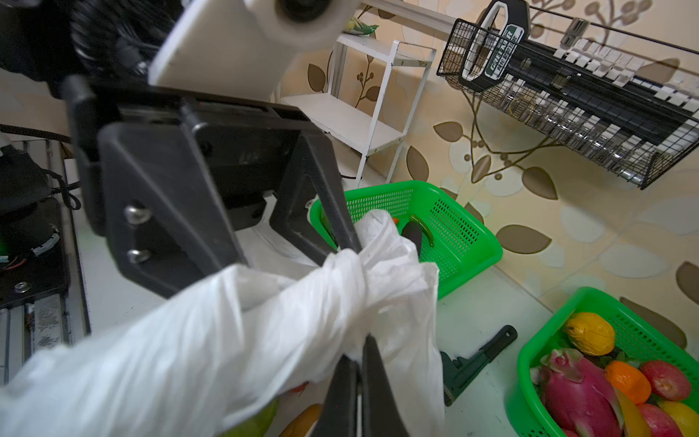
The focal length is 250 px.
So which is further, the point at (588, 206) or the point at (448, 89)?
point at (448, 89)
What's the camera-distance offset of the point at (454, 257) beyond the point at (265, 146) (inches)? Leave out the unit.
18.5
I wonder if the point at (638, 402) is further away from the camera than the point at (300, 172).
yes
